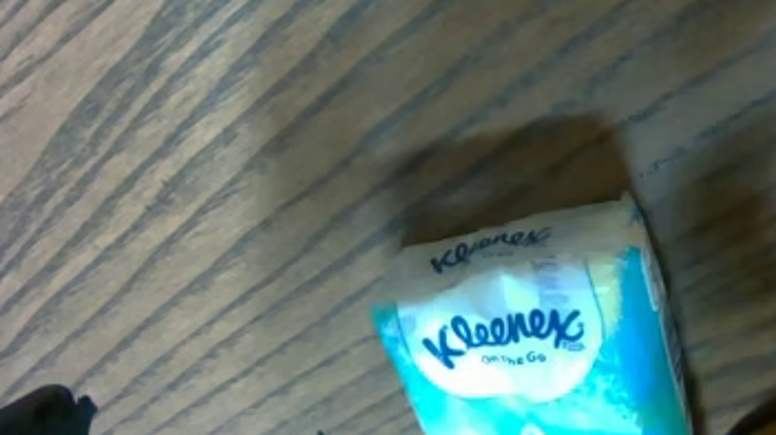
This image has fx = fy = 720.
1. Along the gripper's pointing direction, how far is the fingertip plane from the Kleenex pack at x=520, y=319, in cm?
About 3.4 cm.
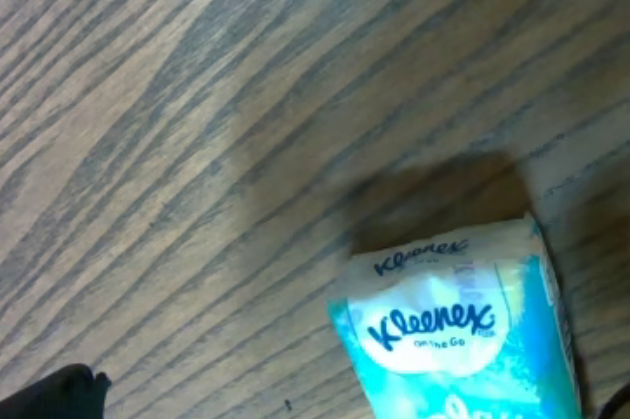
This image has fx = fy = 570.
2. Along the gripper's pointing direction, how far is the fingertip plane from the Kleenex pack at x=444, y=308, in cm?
About 3.4 cm.
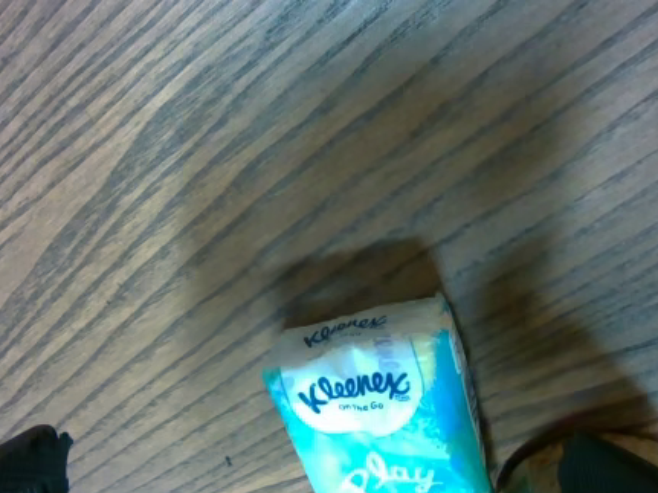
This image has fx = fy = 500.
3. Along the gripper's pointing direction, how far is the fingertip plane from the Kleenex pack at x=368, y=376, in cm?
About 3.4 cm.
